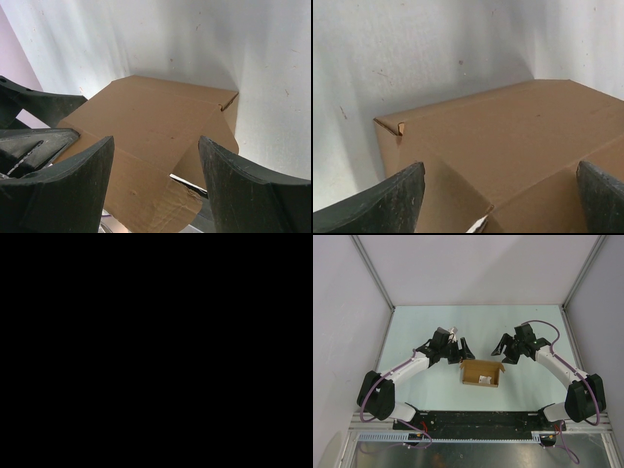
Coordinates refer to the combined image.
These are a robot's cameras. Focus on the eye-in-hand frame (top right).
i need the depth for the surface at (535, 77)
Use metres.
approx. 0.318 m
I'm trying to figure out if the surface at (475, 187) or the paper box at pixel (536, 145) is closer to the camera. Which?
the surface at (475, 187)
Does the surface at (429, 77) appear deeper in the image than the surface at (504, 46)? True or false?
false
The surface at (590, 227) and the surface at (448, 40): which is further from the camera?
the surface at (448, 40)
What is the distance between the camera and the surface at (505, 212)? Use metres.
approx. 0.120 m
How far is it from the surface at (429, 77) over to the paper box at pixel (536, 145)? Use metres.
approx. 0.118 m
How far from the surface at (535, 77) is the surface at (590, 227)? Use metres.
approx. 0.218 m
